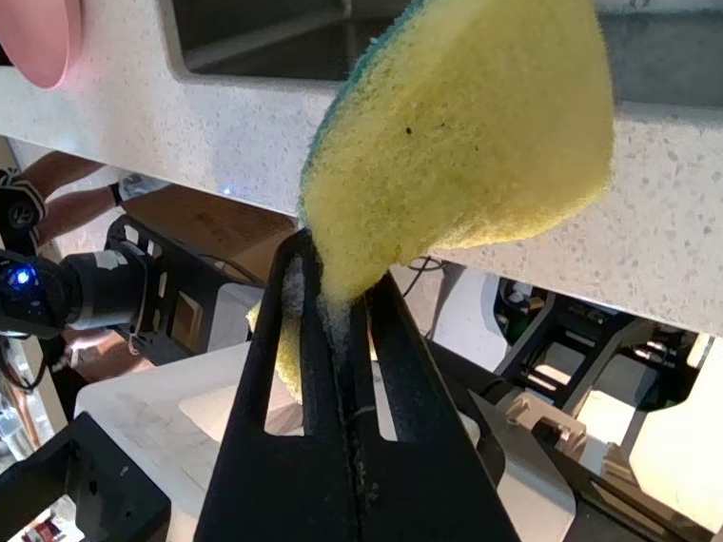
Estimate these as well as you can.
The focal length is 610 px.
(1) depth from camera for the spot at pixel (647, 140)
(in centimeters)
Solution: 29.7
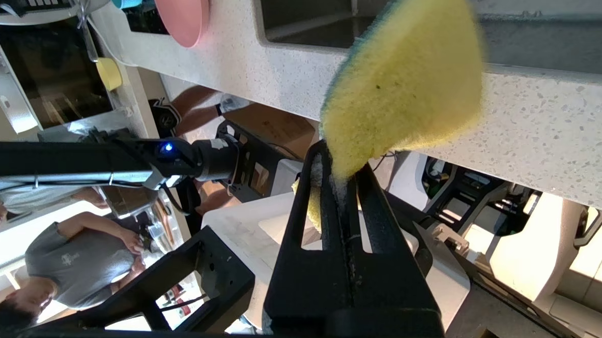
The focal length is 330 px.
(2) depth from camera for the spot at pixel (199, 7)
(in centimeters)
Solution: 59.2
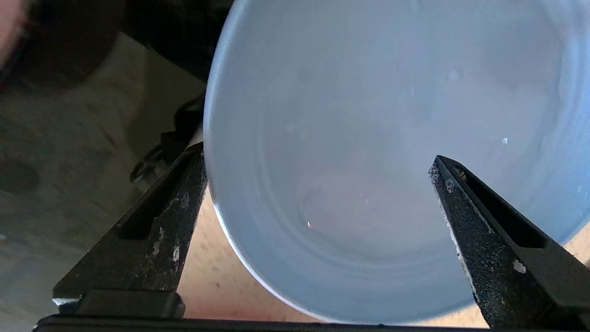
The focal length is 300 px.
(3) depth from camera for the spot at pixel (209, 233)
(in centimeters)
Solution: 15.3
